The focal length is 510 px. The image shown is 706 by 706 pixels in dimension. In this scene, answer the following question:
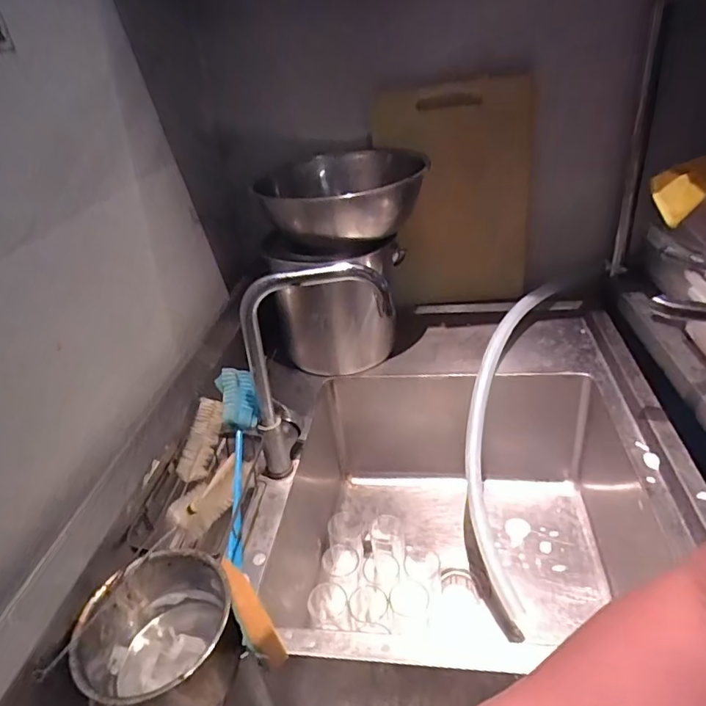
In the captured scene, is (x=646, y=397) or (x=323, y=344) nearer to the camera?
(x=646, y=397)

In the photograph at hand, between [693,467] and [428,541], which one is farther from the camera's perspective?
[428,541]

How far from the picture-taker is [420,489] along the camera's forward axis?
1.132 metres

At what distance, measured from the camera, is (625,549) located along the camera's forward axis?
1.009 meters

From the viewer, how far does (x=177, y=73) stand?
1.212m

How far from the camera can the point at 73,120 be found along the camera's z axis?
73.2 centimetres

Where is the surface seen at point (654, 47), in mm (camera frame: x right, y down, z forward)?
(480, -487, 812)

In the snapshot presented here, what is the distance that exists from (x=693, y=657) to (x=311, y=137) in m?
1.216

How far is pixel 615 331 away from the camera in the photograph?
1.029 metres

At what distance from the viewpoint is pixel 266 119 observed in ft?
4.130

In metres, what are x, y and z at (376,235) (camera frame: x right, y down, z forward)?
(0.044, -0.221, 0.962)

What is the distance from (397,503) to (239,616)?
631 millimetres

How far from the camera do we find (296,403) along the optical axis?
3.385ft

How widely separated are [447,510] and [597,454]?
33.5cm

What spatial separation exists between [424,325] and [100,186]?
0.709 meters

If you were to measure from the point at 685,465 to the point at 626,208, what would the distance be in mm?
560

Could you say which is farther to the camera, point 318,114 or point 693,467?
point 318,114

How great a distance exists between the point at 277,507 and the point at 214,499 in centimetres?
10.1

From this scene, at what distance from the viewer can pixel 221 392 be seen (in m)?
0.783

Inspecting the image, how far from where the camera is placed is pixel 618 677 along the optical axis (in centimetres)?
30.4

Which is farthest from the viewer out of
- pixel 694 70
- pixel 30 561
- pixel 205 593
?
pixel 694 70

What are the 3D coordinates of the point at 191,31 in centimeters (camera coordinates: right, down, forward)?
(-34.5, -68.4, 108.5)

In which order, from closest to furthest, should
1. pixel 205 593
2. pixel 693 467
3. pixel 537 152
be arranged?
pixel 205 593
pixel 693 467
pixel 537 152
